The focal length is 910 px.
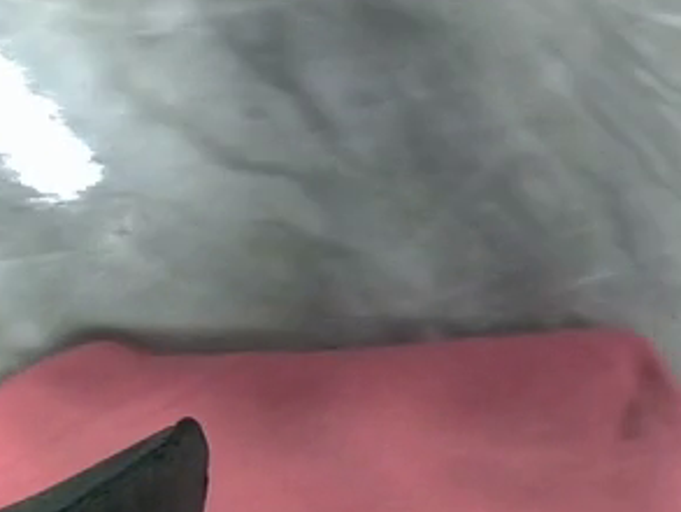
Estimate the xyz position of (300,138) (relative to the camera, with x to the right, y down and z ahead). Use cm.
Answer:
(-0.7, -2.2, 17.9)

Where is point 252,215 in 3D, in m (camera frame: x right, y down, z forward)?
(-0.017, -0.008, 0.184)

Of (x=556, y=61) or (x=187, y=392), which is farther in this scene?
(x=187, y=392)

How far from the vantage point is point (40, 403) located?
0.197 meters

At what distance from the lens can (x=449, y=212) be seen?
184 millimetres

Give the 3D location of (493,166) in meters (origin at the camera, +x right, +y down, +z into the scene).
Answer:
(0.031, -0.018, 0.181)

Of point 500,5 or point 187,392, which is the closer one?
point 500,5

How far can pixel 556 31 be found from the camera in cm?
17.2

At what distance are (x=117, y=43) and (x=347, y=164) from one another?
0.046 m

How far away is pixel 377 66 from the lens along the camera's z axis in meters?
0.175

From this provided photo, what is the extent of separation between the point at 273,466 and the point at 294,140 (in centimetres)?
7.3

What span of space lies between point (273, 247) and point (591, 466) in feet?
0.297

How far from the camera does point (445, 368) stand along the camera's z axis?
19.7 centimetres

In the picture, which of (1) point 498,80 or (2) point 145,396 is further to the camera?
(2) point 145,396

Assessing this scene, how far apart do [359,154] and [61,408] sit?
3.23 inches

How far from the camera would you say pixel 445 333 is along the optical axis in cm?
19.4

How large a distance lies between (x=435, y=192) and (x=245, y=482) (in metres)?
0.079

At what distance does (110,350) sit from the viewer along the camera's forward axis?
19.3 cm

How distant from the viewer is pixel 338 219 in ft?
0.606

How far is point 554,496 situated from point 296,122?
0.106 meters

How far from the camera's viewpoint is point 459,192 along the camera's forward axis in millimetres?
183
